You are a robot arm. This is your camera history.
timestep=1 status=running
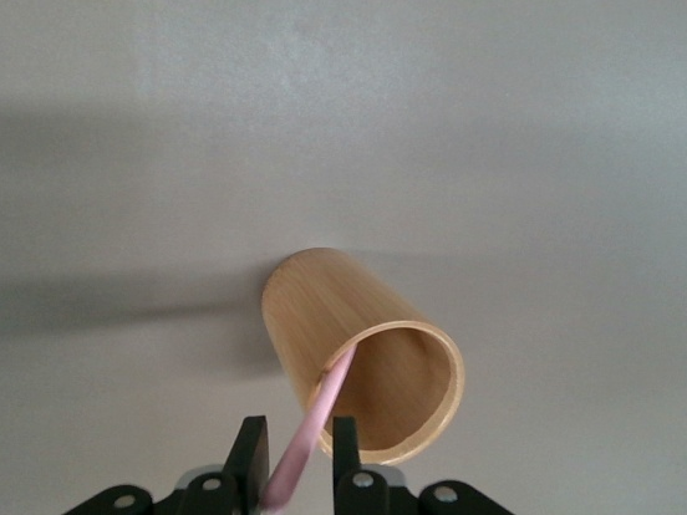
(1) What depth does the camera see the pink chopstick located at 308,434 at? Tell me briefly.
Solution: I'd estimate 0.172 meters.
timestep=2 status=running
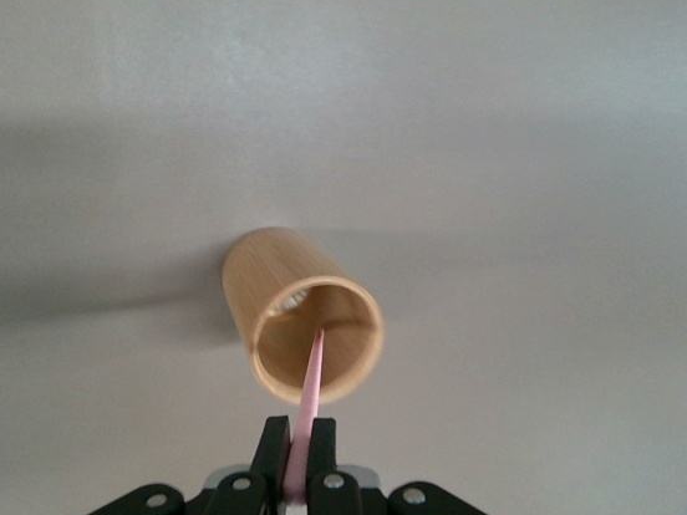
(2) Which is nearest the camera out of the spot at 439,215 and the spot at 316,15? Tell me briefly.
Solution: The spot at 316,15 sits closer.
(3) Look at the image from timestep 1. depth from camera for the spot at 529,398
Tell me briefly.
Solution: The spot at 529,398 sits about 0.437 meters away.
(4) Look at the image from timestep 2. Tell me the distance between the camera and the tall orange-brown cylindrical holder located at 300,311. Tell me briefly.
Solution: 0.373 meters or so.
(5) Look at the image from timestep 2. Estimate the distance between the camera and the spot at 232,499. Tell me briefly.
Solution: The camera is 0.109 meters from the spot at 232,499.
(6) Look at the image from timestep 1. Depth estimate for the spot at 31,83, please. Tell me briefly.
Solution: About 0.247 meters.
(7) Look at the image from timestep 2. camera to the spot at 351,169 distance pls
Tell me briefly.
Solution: I'd say 0.380 meters.
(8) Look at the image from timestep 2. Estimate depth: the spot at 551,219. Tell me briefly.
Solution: The spot at 551,219 sits about 0.465 meters away.
